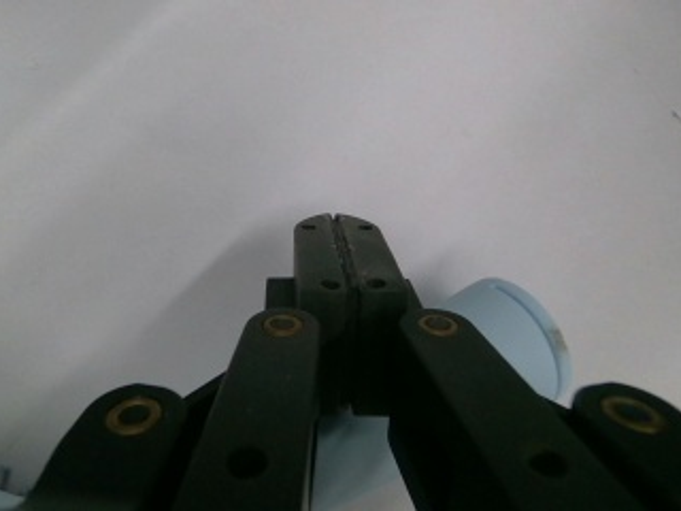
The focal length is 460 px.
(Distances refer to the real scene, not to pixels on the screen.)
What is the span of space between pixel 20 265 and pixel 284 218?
0.06m

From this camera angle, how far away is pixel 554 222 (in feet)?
0.45

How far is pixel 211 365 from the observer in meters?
0.11

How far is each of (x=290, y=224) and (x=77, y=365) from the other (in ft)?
0.20

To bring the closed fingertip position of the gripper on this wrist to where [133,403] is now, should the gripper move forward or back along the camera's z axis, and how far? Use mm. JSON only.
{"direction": "back", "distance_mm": 57}

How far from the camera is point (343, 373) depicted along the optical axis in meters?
0.08

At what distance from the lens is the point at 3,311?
100 millimetres

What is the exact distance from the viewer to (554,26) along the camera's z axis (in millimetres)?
147

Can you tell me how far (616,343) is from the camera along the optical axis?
0.446 feet

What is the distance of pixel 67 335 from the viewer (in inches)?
4.05

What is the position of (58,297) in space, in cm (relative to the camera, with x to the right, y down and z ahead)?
(-6.7, 1.0, 10.4)

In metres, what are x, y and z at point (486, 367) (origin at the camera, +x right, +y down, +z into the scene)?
(0.019, 0.015, 0.064)

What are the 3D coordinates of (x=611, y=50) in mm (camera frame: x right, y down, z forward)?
(84, -64, 150)

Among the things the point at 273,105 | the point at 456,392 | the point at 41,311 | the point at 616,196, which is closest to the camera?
the point at 456,392

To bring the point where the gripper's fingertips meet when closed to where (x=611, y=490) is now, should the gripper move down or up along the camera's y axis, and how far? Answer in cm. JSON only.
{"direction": "down", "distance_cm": 2.3}

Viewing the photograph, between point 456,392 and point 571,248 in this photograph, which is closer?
point 456,392

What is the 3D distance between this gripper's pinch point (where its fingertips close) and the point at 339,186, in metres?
0.02

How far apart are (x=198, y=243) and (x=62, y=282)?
0.109ft

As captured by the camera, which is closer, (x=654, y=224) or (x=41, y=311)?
(x=41, y=311)

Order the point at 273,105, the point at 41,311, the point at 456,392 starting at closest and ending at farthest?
1. the point at 456,392
2. the point at 41,311
3. the point at 273,105

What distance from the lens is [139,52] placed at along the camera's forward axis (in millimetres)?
116

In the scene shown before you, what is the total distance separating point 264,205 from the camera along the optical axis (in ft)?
0.39

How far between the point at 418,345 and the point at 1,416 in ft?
0.31

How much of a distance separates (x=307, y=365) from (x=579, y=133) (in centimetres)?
12.3

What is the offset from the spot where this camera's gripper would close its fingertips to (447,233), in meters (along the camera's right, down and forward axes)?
(0.029, -0.008, 0.017)

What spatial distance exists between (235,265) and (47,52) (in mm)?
72
